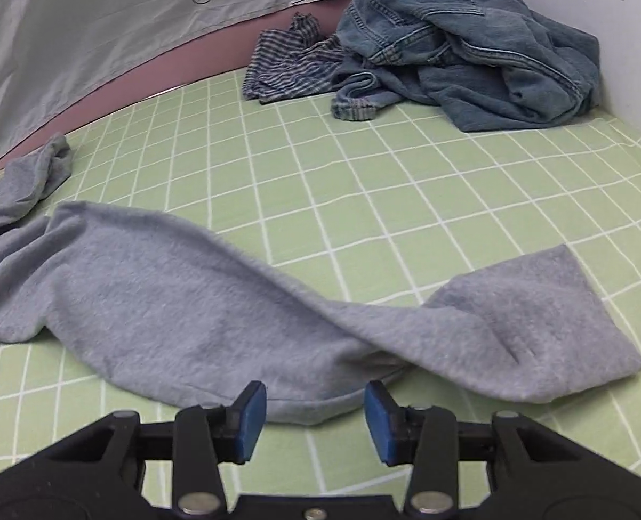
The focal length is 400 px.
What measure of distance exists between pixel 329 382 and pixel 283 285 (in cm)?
5.5

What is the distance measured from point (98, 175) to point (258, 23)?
1.052ft

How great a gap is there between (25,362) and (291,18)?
0.542 meters

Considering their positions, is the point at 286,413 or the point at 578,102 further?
the point at 578,102

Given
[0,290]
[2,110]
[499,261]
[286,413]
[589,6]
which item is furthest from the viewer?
[2,110]

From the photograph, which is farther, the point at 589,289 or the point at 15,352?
the point at 15,352

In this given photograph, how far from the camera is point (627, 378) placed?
0.158m

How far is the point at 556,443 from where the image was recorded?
0.068m

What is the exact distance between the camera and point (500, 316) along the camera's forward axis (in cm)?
18.0

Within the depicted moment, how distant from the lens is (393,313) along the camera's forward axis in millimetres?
174

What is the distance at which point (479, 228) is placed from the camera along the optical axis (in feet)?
0.803

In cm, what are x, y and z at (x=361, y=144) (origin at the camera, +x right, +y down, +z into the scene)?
(3.5, -9.9, 33.0)

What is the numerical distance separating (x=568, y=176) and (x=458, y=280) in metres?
0.165

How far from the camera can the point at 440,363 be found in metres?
0.150

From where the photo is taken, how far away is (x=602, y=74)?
32.9cm

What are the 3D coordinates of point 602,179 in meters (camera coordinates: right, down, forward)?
(0.235, -0.072, 0.267)

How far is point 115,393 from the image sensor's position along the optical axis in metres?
0.196

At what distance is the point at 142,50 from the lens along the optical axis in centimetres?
48.7

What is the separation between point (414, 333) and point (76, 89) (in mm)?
604

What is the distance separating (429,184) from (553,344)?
158mm

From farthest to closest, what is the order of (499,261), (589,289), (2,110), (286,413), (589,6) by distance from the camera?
(2,110) > (589,6) > (499,261) > (589,289) > (286,413)

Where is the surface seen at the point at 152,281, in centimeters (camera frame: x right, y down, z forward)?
(-11.0, 1.3, 24.5)

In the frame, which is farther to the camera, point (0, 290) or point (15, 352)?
point (0, 290)
